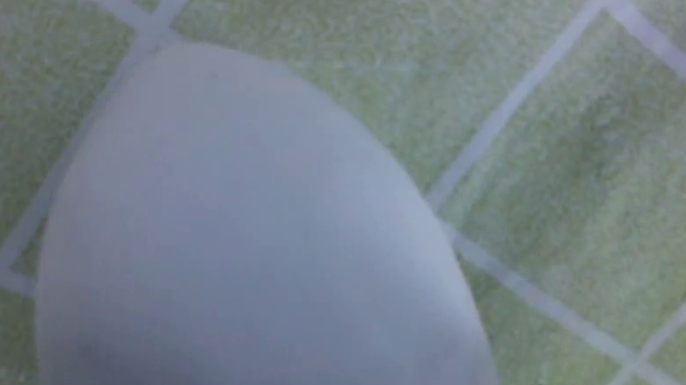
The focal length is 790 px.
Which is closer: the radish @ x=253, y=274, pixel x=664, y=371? That's the radish @ x=253, y=274.
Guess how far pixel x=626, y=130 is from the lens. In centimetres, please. Roughly 12.5 centimetres.
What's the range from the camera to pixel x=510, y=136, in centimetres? It's about 12.1 centimetres away.
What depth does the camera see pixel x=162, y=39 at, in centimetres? Depth: 10.6 centimetres.
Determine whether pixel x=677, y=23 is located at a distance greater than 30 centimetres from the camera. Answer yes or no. No
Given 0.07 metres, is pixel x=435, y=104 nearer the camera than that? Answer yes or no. No
